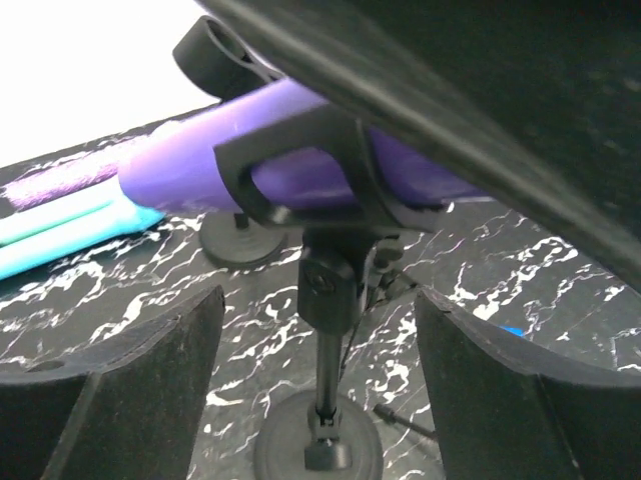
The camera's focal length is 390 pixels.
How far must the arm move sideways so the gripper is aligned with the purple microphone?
left: 4.2 cm
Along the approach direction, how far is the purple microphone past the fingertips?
0.8 cm
